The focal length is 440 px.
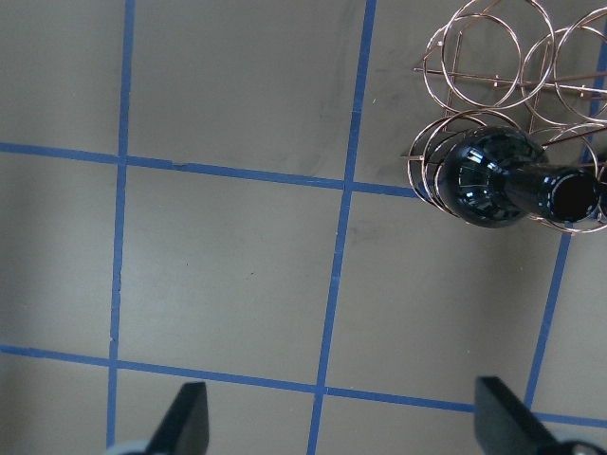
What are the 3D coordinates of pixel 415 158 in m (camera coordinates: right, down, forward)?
(0.103, -0.064, 0.423)

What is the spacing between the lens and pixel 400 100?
451 millimetres

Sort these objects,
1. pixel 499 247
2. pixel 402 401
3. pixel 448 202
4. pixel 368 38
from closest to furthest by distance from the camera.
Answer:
1. pixel 448 202
2. pixel 368 38
3. pixel 499 247
4. pixel 402 401

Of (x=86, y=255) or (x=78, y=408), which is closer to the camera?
(x=86, y=255)

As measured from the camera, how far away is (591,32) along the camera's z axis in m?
0.434

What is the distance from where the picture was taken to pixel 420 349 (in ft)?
1.630

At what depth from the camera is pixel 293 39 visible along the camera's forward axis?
445 millimetres

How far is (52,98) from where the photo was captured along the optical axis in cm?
46.5

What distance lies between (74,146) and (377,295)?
0.368 m

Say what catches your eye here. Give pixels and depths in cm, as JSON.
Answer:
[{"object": "basket", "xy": [483, 56], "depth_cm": 44.1}]

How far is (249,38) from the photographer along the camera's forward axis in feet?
1.464

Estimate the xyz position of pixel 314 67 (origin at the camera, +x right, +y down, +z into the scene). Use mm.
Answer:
(5, -161, 449)

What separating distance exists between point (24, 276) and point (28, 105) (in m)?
0.192

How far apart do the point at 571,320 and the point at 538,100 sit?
0.243m

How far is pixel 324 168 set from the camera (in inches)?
18.35

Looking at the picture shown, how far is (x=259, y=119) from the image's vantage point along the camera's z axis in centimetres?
46.0

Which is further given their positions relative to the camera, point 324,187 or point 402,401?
point 402,401

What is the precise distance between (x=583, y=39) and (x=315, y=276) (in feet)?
1.198
